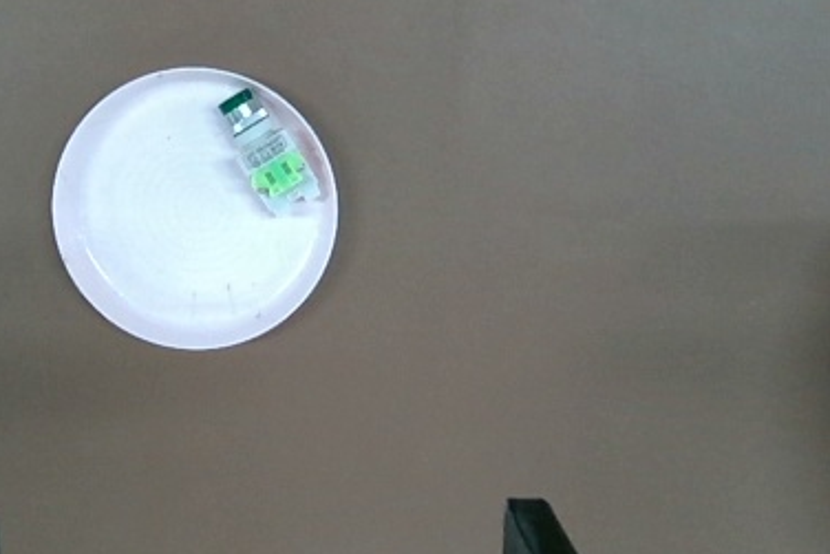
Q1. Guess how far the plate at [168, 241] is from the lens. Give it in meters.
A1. Its depth is about 0.573 meters.

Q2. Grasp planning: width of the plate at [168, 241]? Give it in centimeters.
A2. roughly 18.4 centimeters

